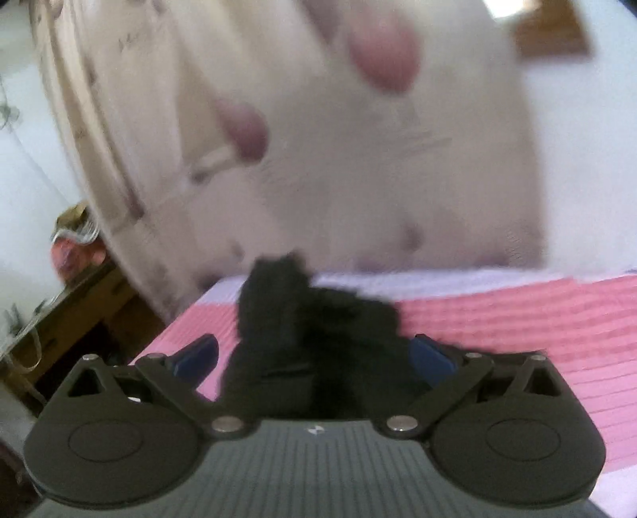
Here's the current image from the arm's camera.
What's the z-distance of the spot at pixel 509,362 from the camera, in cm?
I'd say 8 centimeters.

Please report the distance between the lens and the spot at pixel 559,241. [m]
Depth: 0.32 meters.

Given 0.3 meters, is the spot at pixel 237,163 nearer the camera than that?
No

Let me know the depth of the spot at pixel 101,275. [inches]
I'd estimate 36 inches.

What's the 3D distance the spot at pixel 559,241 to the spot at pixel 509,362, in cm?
Around 37 centimeters, point to point.

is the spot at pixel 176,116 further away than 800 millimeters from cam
No

